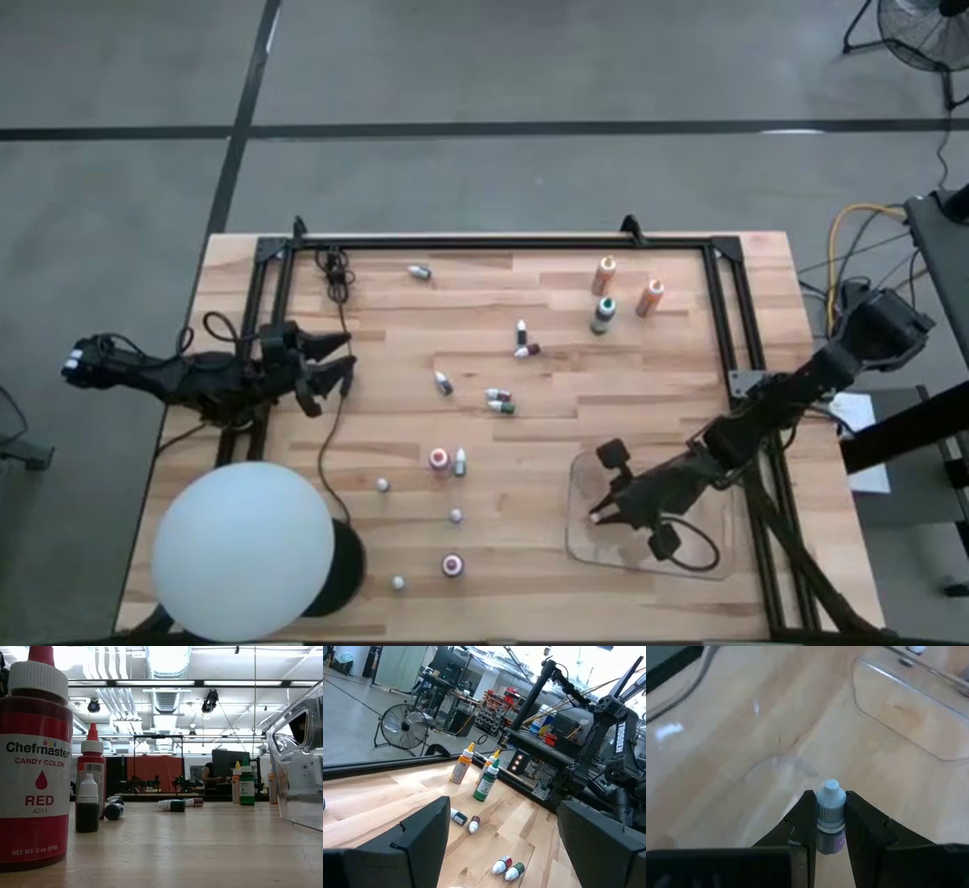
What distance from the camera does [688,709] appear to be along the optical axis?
19.2 centimetres

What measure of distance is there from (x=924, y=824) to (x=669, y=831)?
181 mm

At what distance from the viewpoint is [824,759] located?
18.3 centimetres

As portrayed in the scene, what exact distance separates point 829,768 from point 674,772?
0.386 ft

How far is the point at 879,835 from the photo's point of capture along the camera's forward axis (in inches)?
2.56

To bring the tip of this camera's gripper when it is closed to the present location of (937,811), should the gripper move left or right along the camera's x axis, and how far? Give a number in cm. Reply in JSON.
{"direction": "right", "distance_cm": 9.1}

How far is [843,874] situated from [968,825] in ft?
0.359

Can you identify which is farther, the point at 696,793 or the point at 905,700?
the point at 905,700

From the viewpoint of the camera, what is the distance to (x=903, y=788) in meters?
0.178

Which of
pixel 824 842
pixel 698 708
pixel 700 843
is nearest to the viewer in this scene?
pixel 824 842

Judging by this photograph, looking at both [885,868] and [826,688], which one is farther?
[826,688]

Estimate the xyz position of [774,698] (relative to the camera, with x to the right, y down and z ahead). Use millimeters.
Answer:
(-31, -65, 209)

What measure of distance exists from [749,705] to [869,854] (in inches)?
6.77

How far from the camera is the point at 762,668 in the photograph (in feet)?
0.745

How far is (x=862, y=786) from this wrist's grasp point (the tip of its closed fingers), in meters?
0.073

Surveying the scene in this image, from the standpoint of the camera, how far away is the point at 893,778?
7.16 inches

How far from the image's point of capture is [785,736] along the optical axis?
0.190 meters

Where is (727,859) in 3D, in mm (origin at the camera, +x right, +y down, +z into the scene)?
(-13, 15, 35)

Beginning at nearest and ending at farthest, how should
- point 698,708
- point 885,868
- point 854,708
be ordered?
1. point 885,868
2. point 698,708
3. point 854,708

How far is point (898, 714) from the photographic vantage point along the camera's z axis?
219mm

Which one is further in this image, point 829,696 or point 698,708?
point 829,696

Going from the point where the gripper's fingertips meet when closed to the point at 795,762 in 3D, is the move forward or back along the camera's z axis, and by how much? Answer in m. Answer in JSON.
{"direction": "forward", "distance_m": 0.070}

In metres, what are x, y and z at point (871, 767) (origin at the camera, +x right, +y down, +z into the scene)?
(0.054, 0.001, 0.184)

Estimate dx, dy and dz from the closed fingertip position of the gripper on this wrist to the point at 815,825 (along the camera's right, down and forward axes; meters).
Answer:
(-0.011, 0.001, -0.038)

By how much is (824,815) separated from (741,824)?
0.078 m

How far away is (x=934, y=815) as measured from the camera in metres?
0.170

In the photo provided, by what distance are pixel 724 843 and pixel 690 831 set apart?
24 mm
